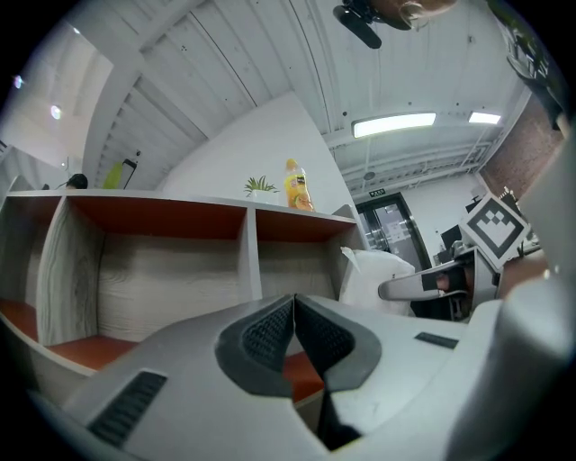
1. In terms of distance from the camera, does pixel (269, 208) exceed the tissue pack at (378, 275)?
yes
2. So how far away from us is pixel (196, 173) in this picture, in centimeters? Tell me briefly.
In this image, the depth of pixel (196, 173) is roughly 106.4 cm.
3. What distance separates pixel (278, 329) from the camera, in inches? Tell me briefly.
In camera coordinates, pixel (278, 329) has a depth of 3.2 in.
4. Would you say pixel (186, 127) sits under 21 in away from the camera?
no
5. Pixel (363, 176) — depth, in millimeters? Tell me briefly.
In camera coordinates, pixel (363, 176) has a depth of 2052 mm.
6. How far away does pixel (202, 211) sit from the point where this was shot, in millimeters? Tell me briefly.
The camera is separated from pixel (202, 211) by 169 mm.
